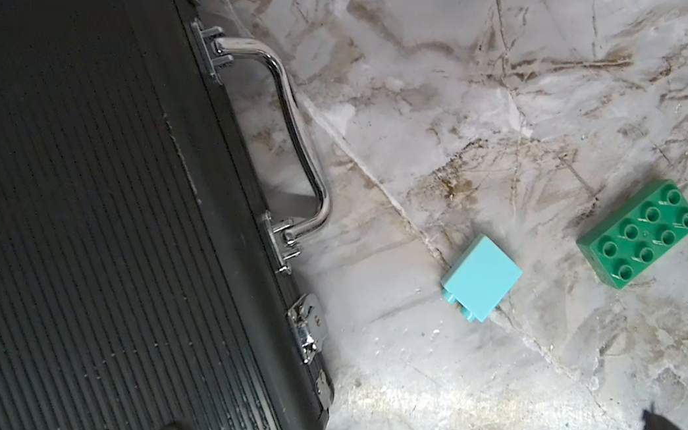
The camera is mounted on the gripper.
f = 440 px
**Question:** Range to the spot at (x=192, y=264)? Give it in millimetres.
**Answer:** 223

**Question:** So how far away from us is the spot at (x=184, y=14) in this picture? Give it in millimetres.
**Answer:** 247

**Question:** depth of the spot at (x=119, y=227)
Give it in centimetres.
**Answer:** 22.7

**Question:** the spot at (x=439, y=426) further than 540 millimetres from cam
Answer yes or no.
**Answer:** no

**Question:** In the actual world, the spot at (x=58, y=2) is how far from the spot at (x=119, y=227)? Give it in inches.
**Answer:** 4.0

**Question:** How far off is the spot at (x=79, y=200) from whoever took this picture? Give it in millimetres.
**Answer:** 229

